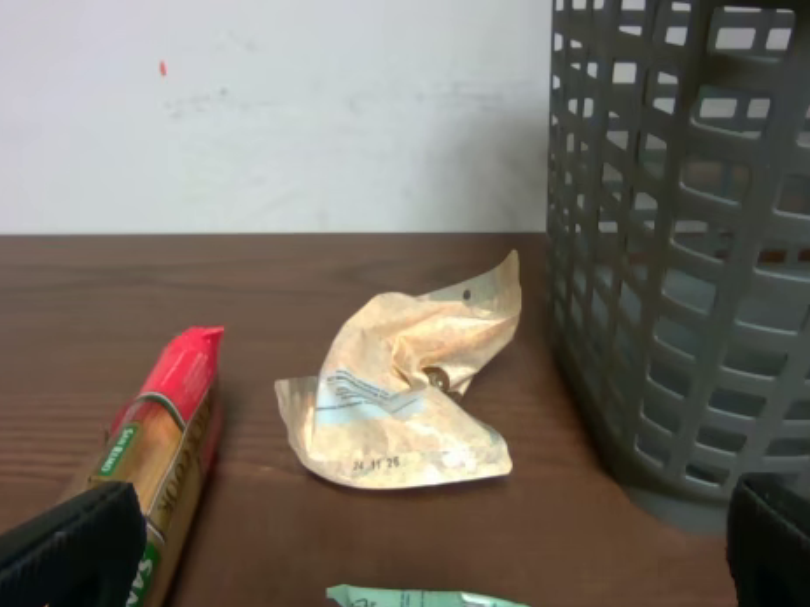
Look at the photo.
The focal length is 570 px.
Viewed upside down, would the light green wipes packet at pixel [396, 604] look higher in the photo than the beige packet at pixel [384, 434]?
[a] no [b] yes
b
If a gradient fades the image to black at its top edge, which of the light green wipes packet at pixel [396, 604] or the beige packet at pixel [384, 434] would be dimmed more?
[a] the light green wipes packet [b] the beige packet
b
